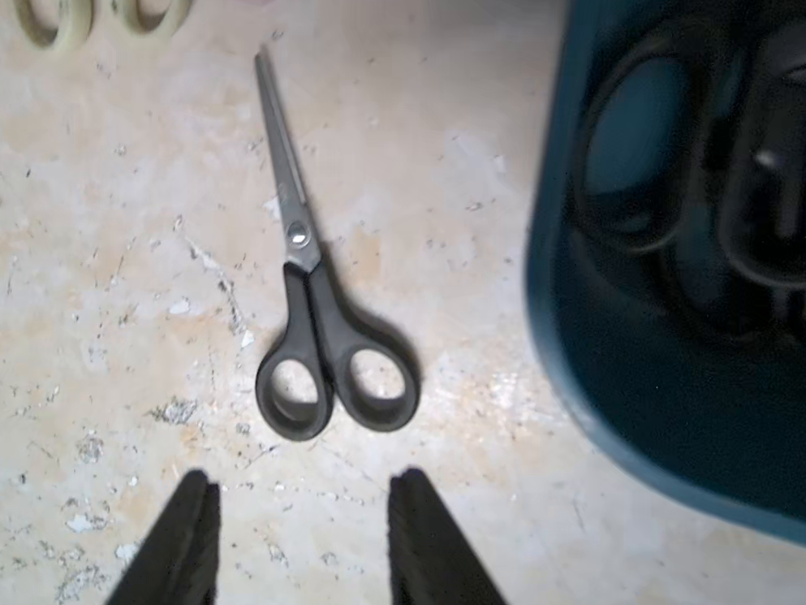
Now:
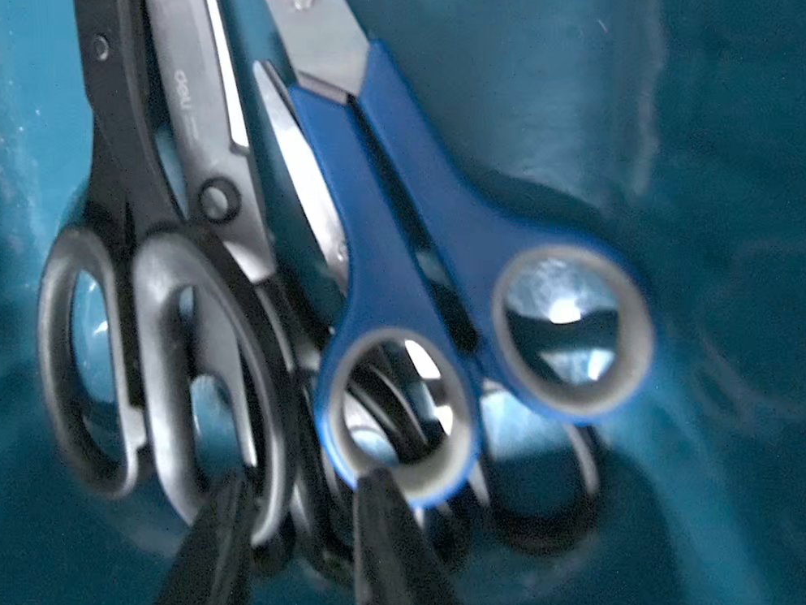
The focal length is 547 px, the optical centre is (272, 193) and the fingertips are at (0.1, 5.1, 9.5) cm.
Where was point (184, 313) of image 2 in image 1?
[783, 91]
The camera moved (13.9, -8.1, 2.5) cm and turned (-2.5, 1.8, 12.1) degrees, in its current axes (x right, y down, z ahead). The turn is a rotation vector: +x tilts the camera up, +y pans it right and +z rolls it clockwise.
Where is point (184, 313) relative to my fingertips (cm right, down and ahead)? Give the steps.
Same point in image 1: (783, 91)
Lens distortion: small
With the camera's turn undone = (783, 91) rotated by (2.5, -1.8, -12.1) degrees = (724, -33)
Shift in x = 724 - 184 = 540 px
Pixels from centre = 724 - 272 = 452 px
Depth = (focal length · move right - pixels from centre · move ahead) / shift = (547 · 13.9 - 452 · 2.5) / 540 = (7603.3 - 1130) / 540 = 6473.3 / 540 = 12.0 cm
Right of the camera = (x - centre x) · depth / focal length = (184 - 272) · 12.0 / 547 = -1.9 cm
Down from the camera = (y - centre y) · depth / focal length = (313 - 193) · 12.0 / 547 = 2.6 cm
Offset = (right, down, depth) - fingertips = (-1.9, 2.6, 12.0) - (0.1, 5.1, 9.5) = (-2.0, -2.5, 2.5) cm
If I closed now, would that point be between the fingertips? no
